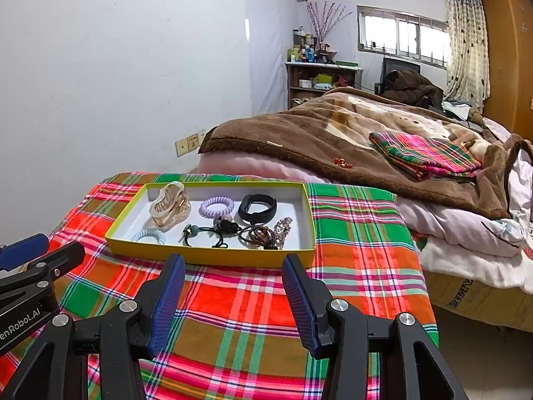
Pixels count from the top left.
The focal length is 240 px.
**teleop here, will the black elastic at pixel (256, 218) fit between the pads at 30 millimeters open?
1. Yes 2. No**
2. No

**Estimate how far from the lens the plaid cloth at pixel (234, 374) is.
1. 904 millimeters 2. 522 millimeters 3. 174 millimeters 4. 302 millimeters**
3. 174 millimeters

**How far back from the lens is the brown blanket at pixel (331, 127)?
1. 327 millimeters 2. 714 millimeters 3. 1561 millimeters 4. 150 millimeters**
2. 714 millimeters

